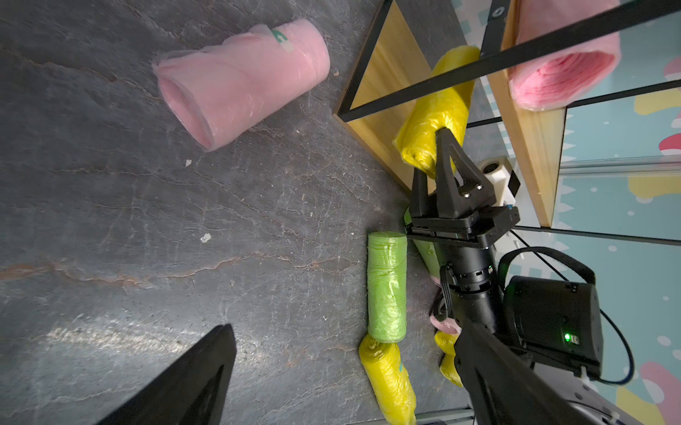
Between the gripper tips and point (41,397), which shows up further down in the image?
point (41,397)
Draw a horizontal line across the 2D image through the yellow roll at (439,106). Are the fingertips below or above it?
below
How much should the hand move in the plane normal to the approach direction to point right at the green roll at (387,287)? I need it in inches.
2.2in right, 5.4in down
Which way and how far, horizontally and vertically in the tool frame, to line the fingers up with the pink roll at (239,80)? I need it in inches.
2.9in left, 3.4in up
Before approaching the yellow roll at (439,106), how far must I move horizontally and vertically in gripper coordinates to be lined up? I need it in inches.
3.7in right, 2.6in up
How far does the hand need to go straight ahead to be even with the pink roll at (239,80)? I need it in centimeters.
about 12.9cm
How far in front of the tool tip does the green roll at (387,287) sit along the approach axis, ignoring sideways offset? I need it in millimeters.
about 167mm
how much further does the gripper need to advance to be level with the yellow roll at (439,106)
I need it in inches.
about 7.2in
